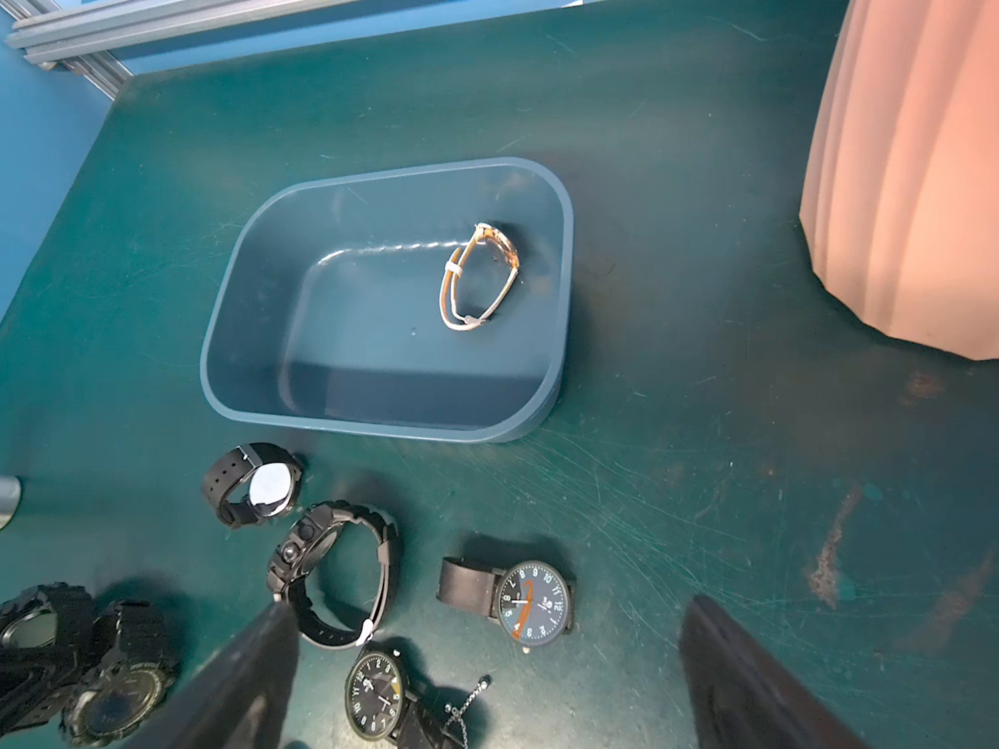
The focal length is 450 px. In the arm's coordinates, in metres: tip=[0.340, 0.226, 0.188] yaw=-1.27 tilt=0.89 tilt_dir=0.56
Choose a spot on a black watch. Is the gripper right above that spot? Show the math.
Black watch: at (258, 466)
Going straight down, the gripper lands at: (569, 601)
Error right in the image ≈ -0.189 m
Error up in the image ≈ 0.070 m
Image right, in the arm's axes = (cos(yaw), sin(yaw)) = (cos(-1.27), sin(-1.27)) = (0.296, -0.955)
Image up, in the arm's axes = (-sin(yaw), cos(yaw)) = (0.955, 0.296)
Move = error right × image right + error up × image up = -0.189 × (0.296, -0.955) + 0.070 × (0.955, 0.296) = (0.011, 0.201) m
New position = tip + move = (0.340, 0.226) + (0.011, 0.201) = (0.351, 0.427) m
Distance to move = √(0.011² + 0.201²) = 0.201 m
Lined up (within 0.02 m)? 0.201 ≥ 0.02, so no
